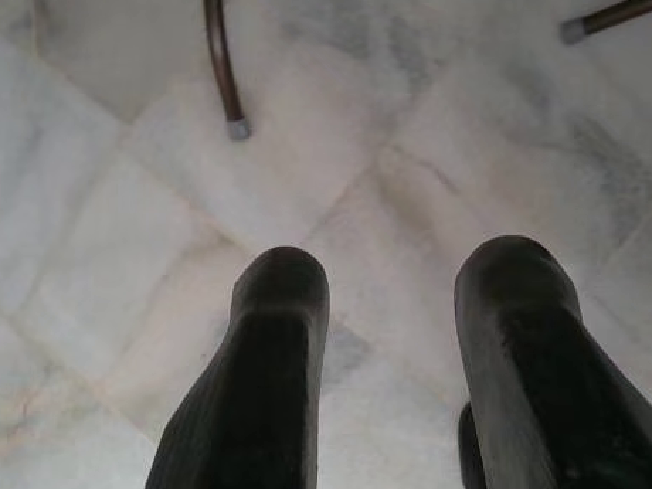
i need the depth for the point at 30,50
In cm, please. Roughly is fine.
76 cm
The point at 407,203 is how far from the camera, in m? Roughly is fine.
0.64 m
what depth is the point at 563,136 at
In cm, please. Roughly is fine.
62 cm
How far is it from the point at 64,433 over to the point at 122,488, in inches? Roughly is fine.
4 in
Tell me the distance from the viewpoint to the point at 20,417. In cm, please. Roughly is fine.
69 cm
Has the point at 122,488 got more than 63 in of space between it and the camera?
no
